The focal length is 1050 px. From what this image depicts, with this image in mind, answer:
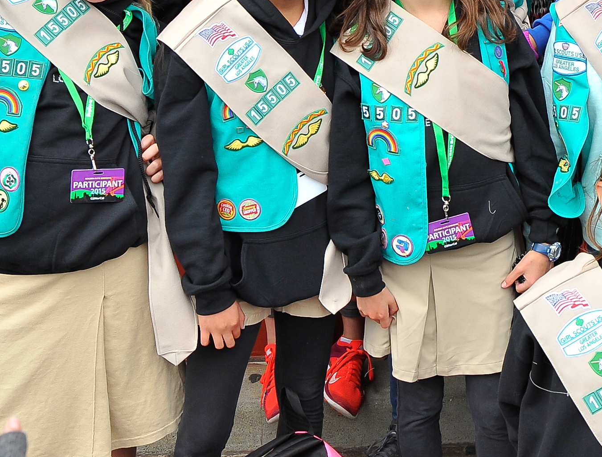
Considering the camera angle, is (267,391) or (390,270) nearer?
(390,270)

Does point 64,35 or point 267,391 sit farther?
point 267,391

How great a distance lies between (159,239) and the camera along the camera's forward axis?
267 centimetres

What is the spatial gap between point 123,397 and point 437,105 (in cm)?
109

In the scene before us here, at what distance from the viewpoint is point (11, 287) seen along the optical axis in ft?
8.71

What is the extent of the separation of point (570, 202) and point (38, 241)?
4.30 ft

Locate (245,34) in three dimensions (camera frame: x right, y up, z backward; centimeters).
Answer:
(-13, 47, -252)

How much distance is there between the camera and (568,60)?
2.59 m

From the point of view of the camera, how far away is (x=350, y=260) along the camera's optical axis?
2629mm

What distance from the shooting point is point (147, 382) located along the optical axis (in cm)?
279

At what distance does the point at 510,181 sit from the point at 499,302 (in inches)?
12.2

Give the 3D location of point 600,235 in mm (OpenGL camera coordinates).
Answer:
(757, -20, -2607)

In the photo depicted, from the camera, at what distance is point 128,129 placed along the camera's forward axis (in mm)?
2627

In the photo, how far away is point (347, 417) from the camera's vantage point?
348cm

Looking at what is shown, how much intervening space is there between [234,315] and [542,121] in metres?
0.92

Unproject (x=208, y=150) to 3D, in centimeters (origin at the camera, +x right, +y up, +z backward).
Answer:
(-22, 19, -257)

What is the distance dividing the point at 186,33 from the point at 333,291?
74 cm

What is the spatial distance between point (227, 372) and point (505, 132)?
935mm

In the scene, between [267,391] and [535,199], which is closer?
[535,199]

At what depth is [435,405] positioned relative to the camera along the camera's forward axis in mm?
2773

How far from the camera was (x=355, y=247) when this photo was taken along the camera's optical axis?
2.60m
